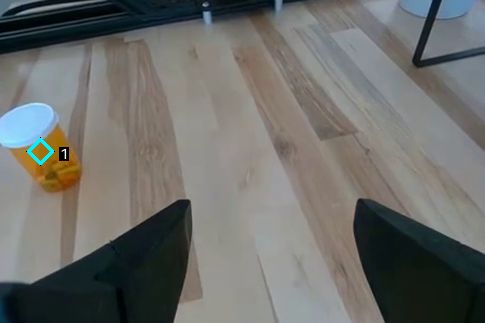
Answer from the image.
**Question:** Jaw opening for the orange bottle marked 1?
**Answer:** Just about 1.7 inches.

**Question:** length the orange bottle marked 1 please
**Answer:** I'd guess 3.0 inches.

